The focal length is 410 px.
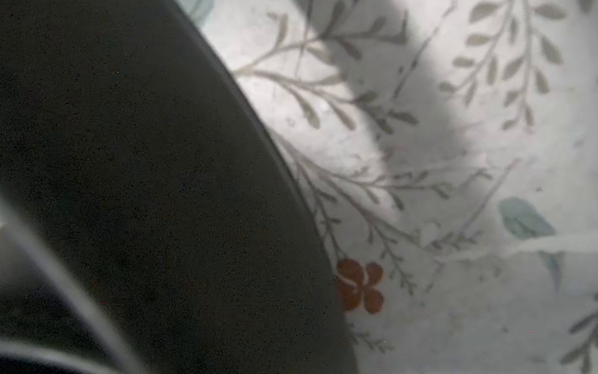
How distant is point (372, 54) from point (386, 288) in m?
0.05

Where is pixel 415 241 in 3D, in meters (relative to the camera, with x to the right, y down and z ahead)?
(0.025, 0.011, 0.087)

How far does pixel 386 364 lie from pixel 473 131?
0.06 meters

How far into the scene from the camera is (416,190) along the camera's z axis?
83mm

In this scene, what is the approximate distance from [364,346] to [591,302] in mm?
51

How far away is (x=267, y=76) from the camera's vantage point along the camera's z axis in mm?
77

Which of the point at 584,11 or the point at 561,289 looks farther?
the point at 561,289

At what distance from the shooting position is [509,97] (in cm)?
7.4

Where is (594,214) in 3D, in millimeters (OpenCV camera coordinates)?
(60, 5, 81)

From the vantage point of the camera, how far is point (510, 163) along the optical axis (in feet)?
0.26

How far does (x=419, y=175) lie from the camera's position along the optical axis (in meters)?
0.08

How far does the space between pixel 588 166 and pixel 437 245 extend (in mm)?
33

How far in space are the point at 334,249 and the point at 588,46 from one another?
6.0 cm

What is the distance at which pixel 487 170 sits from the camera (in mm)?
80

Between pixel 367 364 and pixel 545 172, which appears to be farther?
pixel 367 364

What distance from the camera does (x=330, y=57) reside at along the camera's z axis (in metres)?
0.07

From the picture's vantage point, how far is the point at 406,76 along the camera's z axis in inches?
2.93

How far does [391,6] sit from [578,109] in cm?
4.0

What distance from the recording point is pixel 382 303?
0.09 m

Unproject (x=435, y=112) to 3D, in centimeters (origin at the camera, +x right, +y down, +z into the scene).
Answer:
(2.6, -1.3, 7.6)
